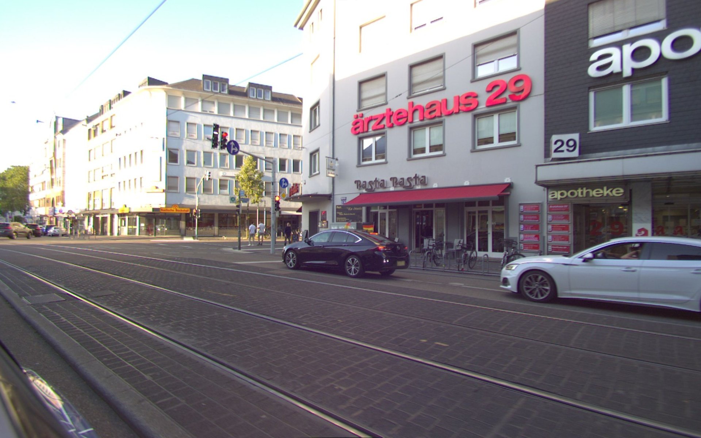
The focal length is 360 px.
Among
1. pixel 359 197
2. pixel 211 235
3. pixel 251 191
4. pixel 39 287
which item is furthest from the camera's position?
pixel 211 235

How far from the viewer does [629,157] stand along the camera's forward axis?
1126cm

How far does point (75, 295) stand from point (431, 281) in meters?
8.63

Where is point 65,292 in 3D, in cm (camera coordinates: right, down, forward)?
(-580, 152, 756)

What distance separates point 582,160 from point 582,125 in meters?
2.14

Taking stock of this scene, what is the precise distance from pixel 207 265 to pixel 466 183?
11320 mm

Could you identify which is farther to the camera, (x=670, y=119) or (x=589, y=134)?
(x=589, y=134)

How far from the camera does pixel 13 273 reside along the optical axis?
10610 millimetres

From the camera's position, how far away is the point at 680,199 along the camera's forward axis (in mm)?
13115

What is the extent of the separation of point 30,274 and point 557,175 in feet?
55.1

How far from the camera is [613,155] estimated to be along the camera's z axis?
41.9 ft

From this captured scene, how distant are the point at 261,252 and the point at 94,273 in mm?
10864

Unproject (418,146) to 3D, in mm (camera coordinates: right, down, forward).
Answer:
(3685, -3464, 18291)

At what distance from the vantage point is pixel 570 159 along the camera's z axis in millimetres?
13480

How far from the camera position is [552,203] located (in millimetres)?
14088

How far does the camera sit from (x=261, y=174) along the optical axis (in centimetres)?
4087

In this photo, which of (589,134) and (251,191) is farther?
(251,191)

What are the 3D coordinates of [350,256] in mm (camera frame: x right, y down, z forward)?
(173, 1147, 11065)

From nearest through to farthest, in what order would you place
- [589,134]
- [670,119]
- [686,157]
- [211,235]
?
[686,157] < [670,119] < [589,134] < [211,235]

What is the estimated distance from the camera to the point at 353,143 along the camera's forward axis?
20709mm

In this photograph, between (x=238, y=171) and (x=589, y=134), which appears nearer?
(x=589, y=134)

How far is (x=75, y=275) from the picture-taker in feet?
33.9

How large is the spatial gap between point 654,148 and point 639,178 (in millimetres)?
1002
